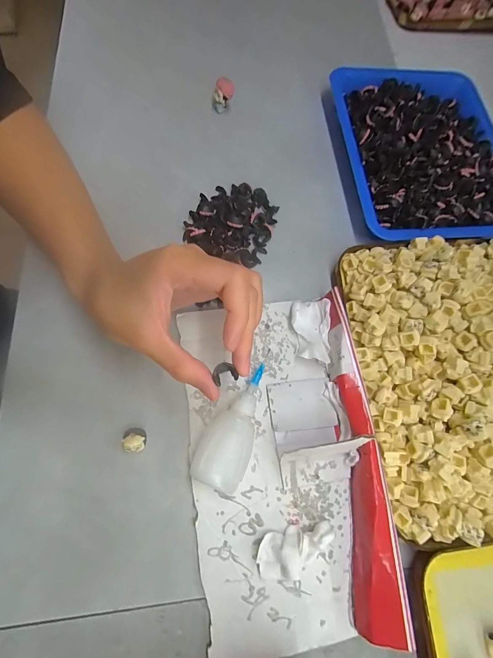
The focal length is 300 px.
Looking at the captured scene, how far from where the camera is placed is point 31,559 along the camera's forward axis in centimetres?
19.7

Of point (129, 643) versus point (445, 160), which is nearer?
point (129, 643)

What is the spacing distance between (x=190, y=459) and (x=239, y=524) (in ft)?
0.185

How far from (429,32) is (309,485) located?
59.5 centimetres

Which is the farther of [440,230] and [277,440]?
[440,230]

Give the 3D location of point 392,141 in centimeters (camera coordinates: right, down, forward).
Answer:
(14.1, -18.2, 29.3)

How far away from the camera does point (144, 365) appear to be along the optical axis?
0.239m

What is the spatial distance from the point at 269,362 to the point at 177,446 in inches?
3.78

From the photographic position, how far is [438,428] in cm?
22.3

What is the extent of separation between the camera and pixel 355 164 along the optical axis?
0.289 meters

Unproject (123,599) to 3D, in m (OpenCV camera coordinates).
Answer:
(-0.079, 0.174, 0.195)

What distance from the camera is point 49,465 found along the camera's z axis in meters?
0.216

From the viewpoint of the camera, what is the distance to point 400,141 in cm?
29.4

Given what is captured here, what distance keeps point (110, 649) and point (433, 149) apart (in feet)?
1.484

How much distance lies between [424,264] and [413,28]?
396 mm

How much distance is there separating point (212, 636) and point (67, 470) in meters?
0.144

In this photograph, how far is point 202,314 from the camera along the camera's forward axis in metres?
0.255

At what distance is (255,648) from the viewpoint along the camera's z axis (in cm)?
19.1

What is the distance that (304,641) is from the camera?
0.645 feet

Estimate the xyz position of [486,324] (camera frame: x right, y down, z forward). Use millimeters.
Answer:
(178, -3, 224)
